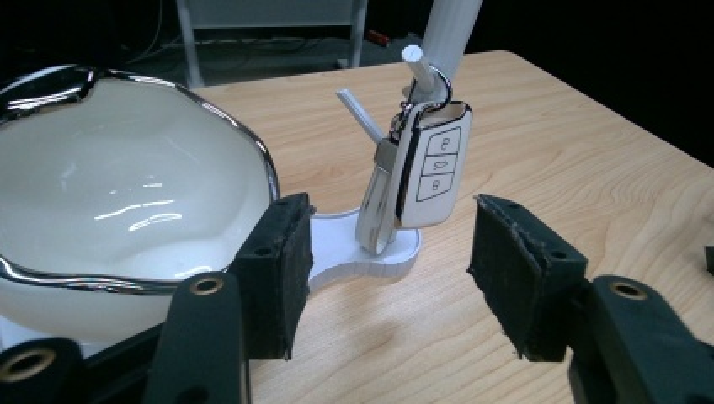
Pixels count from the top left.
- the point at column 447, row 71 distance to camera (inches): 7
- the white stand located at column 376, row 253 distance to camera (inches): 10
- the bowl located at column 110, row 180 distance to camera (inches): 8
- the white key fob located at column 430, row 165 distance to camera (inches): 7
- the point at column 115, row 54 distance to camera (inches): 51
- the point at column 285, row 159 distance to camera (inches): 13
